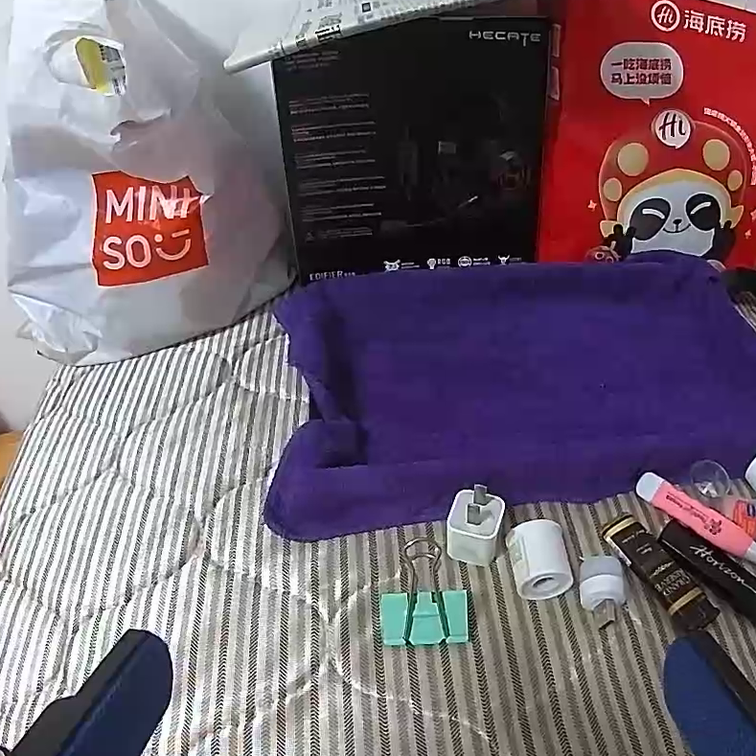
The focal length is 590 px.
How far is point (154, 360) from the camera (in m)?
0.444
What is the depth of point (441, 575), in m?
0.305
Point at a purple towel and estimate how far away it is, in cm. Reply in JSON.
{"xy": [537, 383], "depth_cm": 39.9}
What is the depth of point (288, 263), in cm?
48.5
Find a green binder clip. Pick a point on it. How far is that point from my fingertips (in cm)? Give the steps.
Where the fingertips would meet: at (418, 619), depth ≈ 13.1 cm
Green binder clip: at (415, 616), depth ≈ 27.6 cm
Ahead = object depth - fingertip depth = 27.6 - 13.1 = 14.5 cm
Right of the fingertips ≈ -0.2 cm
Down from the fingertips ≈ 3.8 cm
Total distance = √(ahead² + right² + down²) = √(14.5² + (-0.2)² + 3.8²) = 15.0 cm
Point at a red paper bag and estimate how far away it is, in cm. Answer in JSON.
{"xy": [675, 93], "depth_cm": 37.1}
